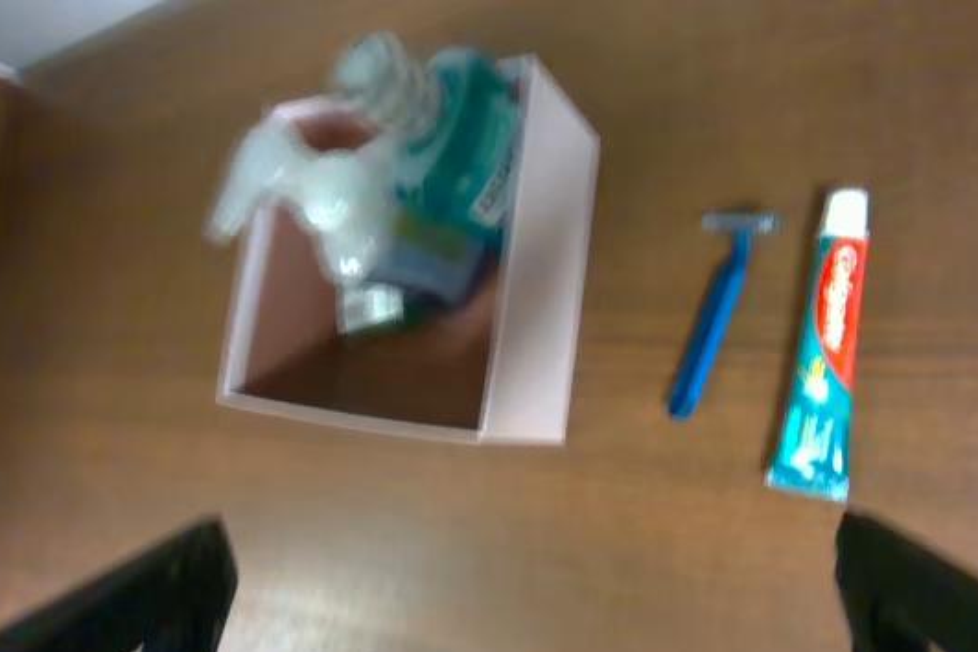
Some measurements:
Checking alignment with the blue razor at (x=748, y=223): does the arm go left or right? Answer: right
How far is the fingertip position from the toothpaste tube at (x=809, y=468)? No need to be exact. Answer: 23 cm, roughly.
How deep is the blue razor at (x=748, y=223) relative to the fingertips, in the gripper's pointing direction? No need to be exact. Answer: That'd be 25 cm.
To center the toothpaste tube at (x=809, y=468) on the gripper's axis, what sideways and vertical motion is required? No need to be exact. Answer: It's 14 cm to the right and 11 cm down.
